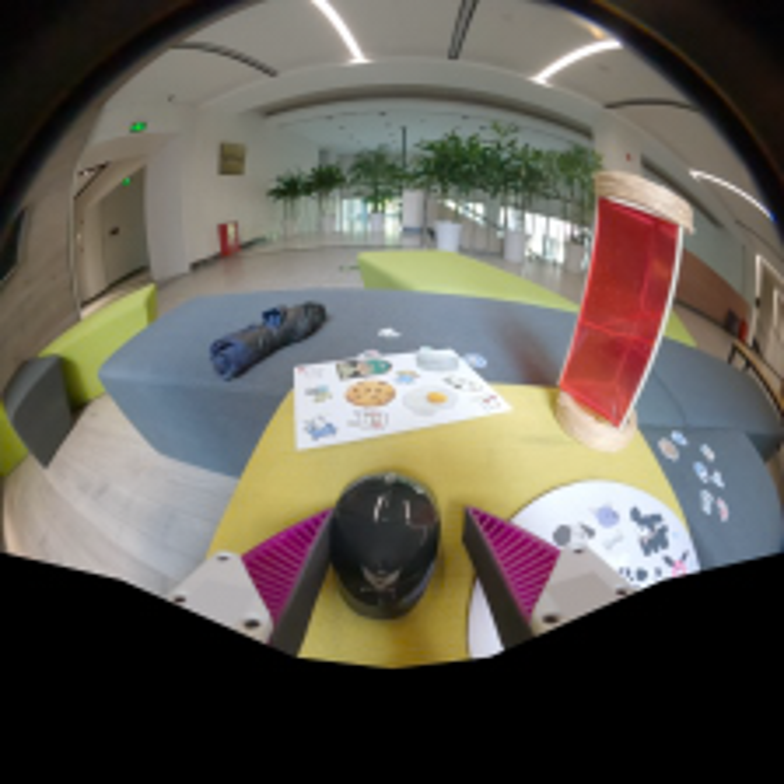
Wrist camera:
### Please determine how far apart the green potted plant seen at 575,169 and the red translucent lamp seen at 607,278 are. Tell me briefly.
Somewhere around 418 centimetres.

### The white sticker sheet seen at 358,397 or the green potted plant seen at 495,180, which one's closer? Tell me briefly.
Pretty sure it's the white sticker sheet.

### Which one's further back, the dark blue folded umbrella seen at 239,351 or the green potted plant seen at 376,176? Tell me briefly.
It's the green potted plant.

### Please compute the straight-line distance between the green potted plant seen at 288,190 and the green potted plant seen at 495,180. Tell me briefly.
Roughly 395 centimetres in a straight line.

